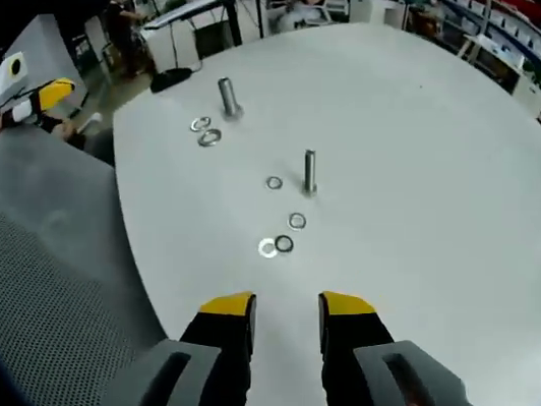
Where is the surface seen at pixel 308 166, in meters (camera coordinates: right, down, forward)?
(0.035, -0.033, 0.193)

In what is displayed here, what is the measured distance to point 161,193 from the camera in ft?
0.85

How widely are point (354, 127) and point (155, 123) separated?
354 millimetres

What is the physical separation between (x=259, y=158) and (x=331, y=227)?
0.12 meters

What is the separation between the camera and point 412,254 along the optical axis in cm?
17.9

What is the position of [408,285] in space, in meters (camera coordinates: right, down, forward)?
(0.131, 0.080, 0.165)

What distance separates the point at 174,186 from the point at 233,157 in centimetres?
8.7

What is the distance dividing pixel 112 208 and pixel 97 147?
0.71 metres

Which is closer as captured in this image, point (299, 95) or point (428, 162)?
point (428, 162)

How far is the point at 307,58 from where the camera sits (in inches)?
16.58

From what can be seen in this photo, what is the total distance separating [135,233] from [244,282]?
0.16m

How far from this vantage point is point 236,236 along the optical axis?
0.22m

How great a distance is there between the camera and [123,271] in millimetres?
217

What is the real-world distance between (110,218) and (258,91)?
32.6 cm

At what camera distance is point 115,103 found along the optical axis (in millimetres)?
2278

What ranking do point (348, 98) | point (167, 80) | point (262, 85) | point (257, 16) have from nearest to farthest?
point (348, 98)
point (262, 85)
point (167, 80)
point (257, 16)

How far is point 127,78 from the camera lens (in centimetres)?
279.2

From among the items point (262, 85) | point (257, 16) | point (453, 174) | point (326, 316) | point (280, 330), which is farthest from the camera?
point (257, 16)

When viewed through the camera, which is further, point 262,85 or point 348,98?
point 262,85

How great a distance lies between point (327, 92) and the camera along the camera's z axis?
331 millimetres

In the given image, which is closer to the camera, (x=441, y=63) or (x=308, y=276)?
(x=308, y=276)

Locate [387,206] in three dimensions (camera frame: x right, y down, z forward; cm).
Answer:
(12.7, 0.4, 21.0)

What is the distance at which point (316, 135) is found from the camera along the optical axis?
0.28 m
